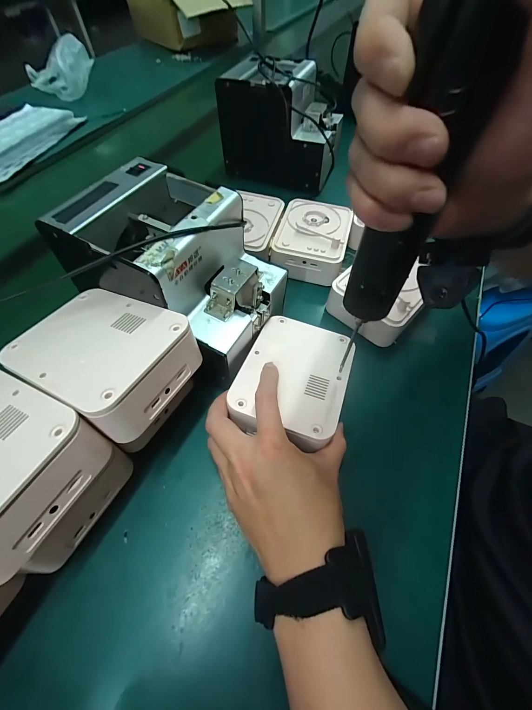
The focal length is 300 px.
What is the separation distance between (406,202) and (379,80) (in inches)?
1.86

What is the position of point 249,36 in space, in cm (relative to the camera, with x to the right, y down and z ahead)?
(-5.9, -116.7, 111.3)

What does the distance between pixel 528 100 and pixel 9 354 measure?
1.090 feet

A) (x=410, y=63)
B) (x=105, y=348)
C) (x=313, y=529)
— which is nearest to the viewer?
(x=410, y=63)

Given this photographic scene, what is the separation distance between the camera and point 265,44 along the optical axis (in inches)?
48.99

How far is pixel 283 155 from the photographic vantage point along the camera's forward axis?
19.92 inches

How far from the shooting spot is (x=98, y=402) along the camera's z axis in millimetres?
191

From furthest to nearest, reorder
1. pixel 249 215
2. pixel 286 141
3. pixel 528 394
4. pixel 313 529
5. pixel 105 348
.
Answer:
pixel 528 394, pixel 286 141, pixel 249 215, pixel 105 348, pixel 313 529

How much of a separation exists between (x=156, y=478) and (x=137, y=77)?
1148 mm

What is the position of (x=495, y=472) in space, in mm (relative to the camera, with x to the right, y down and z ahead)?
(245, 125, 324)

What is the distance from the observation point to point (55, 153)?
0.660 meters

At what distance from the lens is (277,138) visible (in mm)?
488

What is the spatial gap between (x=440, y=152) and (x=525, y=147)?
0.037 meters

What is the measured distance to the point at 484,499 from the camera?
0.305 meters

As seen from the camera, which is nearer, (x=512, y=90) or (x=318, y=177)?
(x=512, y=90)

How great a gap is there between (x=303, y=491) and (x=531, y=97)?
22.5 cm

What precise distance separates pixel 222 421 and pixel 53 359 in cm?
13.4

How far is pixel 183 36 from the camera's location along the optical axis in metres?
1.009

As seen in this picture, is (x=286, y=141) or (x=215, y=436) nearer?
(x=215, y=436)

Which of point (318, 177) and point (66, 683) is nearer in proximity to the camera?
point (66, 683)

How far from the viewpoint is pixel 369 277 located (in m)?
0.186

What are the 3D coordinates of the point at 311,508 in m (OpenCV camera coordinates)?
(0.030, 0.103, 0.203)

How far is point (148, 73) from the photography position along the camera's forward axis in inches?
36.06
